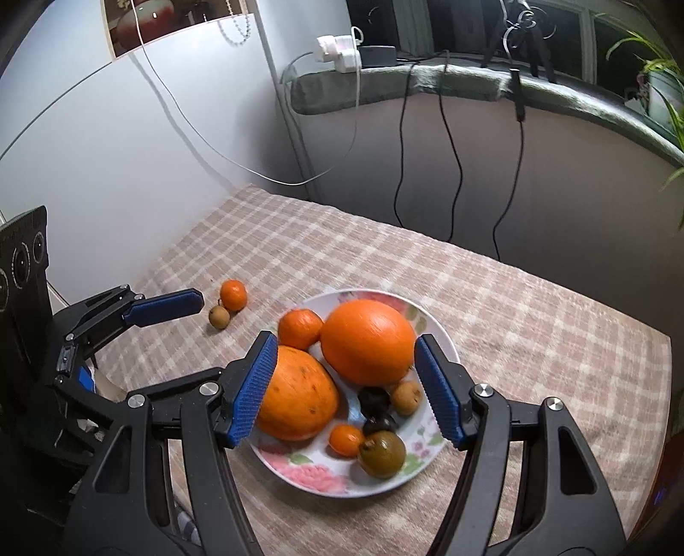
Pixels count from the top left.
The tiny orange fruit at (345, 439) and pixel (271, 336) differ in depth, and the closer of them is pixel (271, 336).
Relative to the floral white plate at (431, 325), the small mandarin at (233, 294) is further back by 0.081 m.
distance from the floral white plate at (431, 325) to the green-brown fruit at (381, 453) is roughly 0.111 m
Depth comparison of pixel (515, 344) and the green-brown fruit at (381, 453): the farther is pixel (515, 344).
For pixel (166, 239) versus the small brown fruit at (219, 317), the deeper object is pixel (166, 239).
